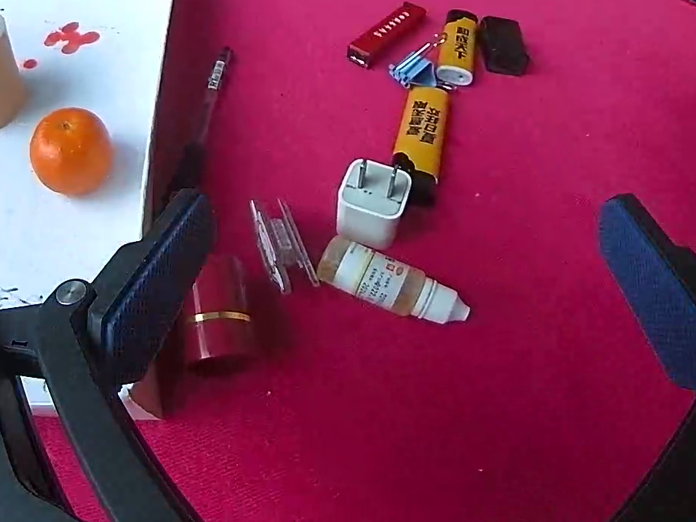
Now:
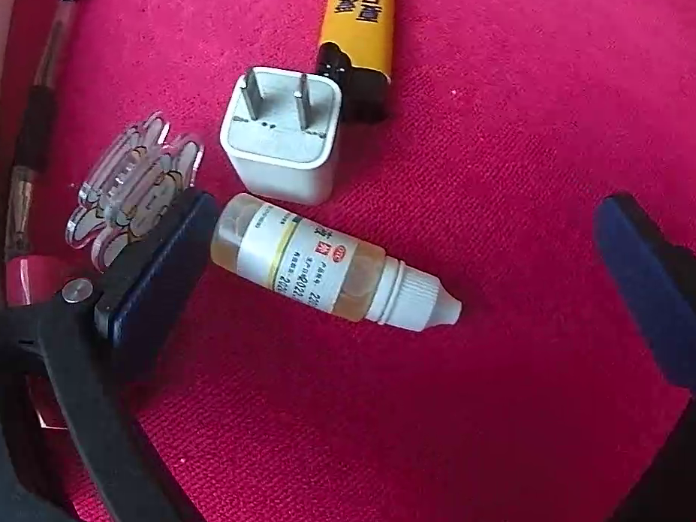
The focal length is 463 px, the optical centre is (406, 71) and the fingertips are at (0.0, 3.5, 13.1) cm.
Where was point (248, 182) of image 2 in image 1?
[345, 227]
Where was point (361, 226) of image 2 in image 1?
[413, 261]
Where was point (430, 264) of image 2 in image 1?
[453, 285]
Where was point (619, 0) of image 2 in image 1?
[607, 142]
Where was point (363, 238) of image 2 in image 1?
[413, 266]
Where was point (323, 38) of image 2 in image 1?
[397, 150]
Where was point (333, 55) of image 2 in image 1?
[403, 161]
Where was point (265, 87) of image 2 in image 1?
[368, 170]
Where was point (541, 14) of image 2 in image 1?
[548, 148]
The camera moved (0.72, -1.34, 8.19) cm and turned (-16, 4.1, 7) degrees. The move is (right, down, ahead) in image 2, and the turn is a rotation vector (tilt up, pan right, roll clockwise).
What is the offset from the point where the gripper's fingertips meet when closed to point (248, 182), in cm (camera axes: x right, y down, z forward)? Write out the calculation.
Same point in image 1: (345, 227)
Lens distortion: small
Corrected for the turn = (345, 227) rotated by (16, -4.1, -7) degrees = (326, 101)
Disparity in y = 101 − 182 = -81 px
Pixels from centre = 101 − 71 = 30 px
Depth = (focal length × move down − pixels from centre × move ahead) ÷ disparity = (463 × (-1.34) − 30 × 8.19) ÷ (-81) = (-620.42 − 245.7) ÷ (-81) = -866.12 ÷ (-81) = 10.7 cm
Right of the camera ≈ -3.9 cm
Down from the camera ≈ 2.7 cm
From the fingertips = (right, down, depth) − fingertips = (-3.9, 2.7, 10.7) − (0.0, 3.5, 13.1) = (-3.9, -0.8, -2.4) cm
Would the fingertips close on that exact spot? maybe
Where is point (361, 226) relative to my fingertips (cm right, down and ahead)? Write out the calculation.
Same point in image 1: (413, 261)
Lens distortion: too large to triangulate
Depth by eye ≈ 12.0 cm
Right of the camera ≈ -1.2 cm
Down from the camera ≈ 4.2 cm
From the fingertips = (right, down, depth) − fingertips = (-1.2, 4.2, 12.0) − (0.0, 3.5, 13.1) = (-1.2, 0.7, -1.1) cm
Would the fingertips close on that exact spot? yes
